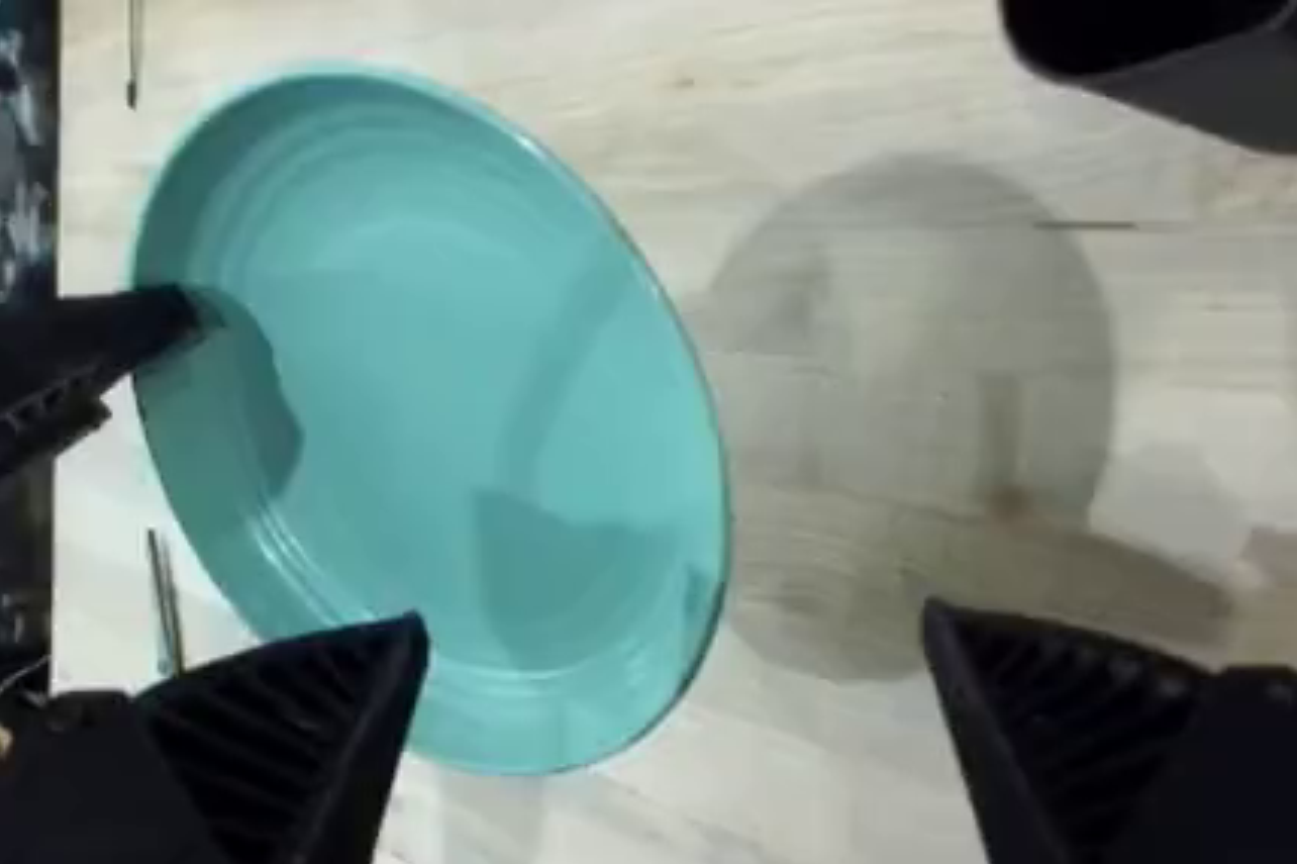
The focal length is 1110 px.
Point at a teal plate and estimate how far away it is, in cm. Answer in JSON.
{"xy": [434, 435], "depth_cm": 28.3}
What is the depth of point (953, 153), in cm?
35.6
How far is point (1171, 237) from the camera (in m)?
0.313
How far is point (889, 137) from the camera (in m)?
0.371
